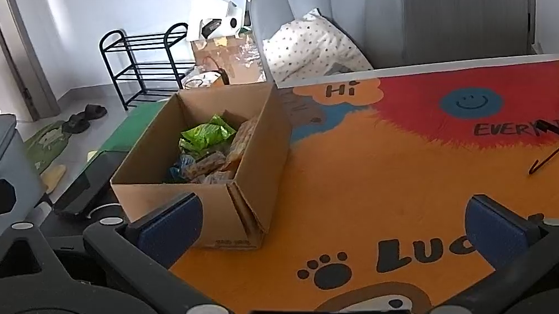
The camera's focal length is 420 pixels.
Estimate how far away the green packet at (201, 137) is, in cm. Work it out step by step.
True size: about 7.3 cm
Endpoints: (180, 149), (228, 123)
Size in pixels = sqrt((228 - 180)^2 + (149 - 123)^2) = 55 px
Distance from the camera = focal length * true size / size in pixels = 420 * 7.3 / 55 = 55.7 cm
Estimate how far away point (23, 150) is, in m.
1.465
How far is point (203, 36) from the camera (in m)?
2.063
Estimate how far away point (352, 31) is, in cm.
125.3
